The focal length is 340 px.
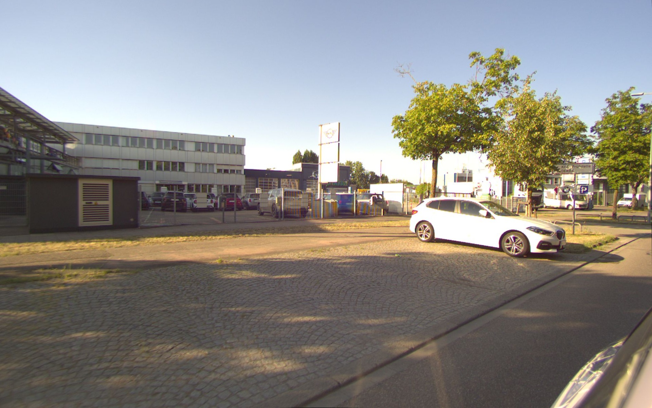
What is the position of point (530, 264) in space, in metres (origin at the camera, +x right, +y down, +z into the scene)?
(4.71, 1.39, 7.61)

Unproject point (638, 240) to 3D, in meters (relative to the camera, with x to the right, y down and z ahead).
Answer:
(11.77, 1.46, 12.52)

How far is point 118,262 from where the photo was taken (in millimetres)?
6513

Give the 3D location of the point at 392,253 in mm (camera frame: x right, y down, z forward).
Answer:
(1767, 1276, 8458)

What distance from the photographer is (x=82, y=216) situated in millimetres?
11243

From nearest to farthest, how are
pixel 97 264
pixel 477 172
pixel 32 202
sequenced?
1. pixel 97 264
2. pixel 32 202
3. pixel 477 172

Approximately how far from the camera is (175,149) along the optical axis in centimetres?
5849

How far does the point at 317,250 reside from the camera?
8.48m

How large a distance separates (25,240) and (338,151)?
46.5 ft

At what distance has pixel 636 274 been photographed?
6.98m

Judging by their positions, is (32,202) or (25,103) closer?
(32,202)

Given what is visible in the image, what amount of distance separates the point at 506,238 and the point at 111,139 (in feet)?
222

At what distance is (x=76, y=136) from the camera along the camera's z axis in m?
52.5

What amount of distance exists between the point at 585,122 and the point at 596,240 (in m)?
18.4

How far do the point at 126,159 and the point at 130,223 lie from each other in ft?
166

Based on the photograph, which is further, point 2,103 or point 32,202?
point 2,103

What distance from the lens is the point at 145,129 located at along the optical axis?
56.4 metres

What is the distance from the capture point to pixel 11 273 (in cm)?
551

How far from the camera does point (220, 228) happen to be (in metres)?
12.0

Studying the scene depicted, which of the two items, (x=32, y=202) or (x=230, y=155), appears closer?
(x=32, y=202)

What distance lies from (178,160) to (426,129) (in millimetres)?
51641

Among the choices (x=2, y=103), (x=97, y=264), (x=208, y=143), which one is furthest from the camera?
(x=208, y=143)

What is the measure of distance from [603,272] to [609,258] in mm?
2360
